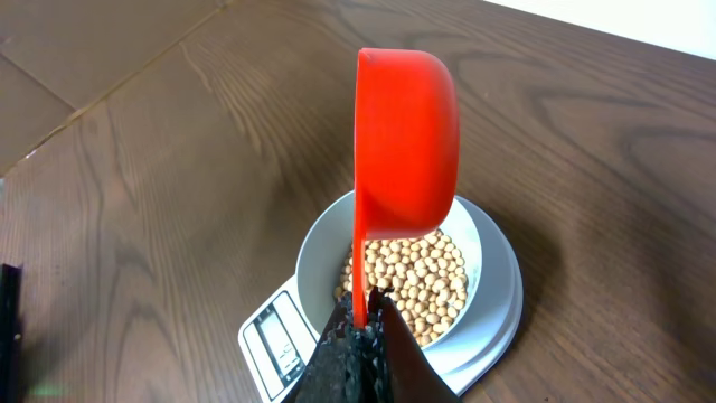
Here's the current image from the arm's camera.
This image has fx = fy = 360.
Q1. Estimate depth: the surface at (379, 189). In inches, please. Format: JSON
A1. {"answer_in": 3.9}

Q2. Estimate the distance from the camera to the surface at (48, 331). In inches, please. Format: JSON
A2. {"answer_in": 17.2}

Q3. Hey, which is nearer the camera, the surface at (143, 307) or the surface at (535, 116)? Format: JSON
A3. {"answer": "surface at (535, 116)"}

